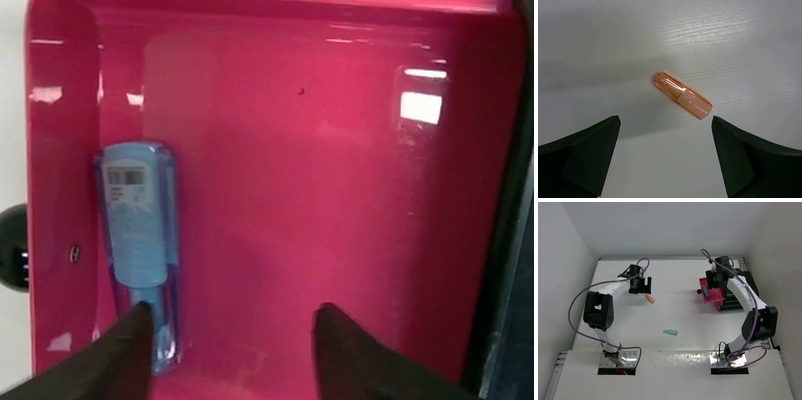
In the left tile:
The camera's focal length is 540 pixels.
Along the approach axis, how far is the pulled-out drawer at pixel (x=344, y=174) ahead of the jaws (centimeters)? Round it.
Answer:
Approx. 5cm.
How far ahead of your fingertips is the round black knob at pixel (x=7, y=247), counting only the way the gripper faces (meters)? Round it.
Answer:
Approximately 0.03m.
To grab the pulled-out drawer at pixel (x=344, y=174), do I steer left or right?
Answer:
Should be right.
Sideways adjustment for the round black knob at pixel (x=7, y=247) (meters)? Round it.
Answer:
Should be 0.08m to the left.
